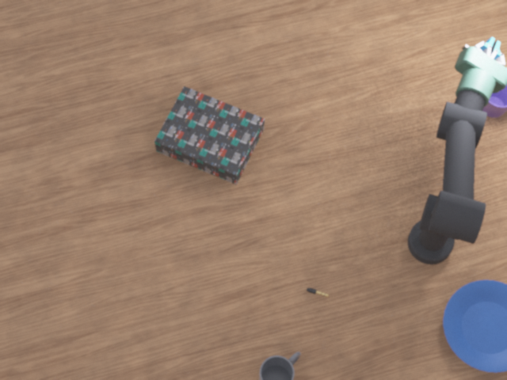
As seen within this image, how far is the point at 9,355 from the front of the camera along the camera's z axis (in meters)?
2.202

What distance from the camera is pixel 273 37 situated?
8.251ft

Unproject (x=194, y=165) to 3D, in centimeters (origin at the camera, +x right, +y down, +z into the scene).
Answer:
(-14.0, -5.7, 236.8)

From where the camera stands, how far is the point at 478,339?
2.220 m

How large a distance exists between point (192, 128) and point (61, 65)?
0.395 m

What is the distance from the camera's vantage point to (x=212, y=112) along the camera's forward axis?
2.368m

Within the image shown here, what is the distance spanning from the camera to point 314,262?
2.290 meters

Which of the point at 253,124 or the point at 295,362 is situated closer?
the point at 295,362

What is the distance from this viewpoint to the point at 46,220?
2.323 metres

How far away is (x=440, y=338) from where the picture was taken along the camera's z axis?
2225mm

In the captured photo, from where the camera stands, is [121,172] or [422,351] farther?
[121,172]

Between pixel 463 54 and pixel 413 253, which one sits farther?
pixel 413 253

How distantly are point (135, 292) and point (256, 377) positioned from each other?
334 millimetres

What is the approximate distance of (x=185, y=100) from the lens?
2380 millimetres

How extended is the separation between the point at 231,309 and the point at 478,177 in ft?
2.191

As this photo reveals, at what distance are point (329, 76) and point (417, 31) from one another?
262mm

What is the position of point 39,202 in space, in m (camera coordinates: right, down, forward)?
(-0.503, 0.029, 2.340)
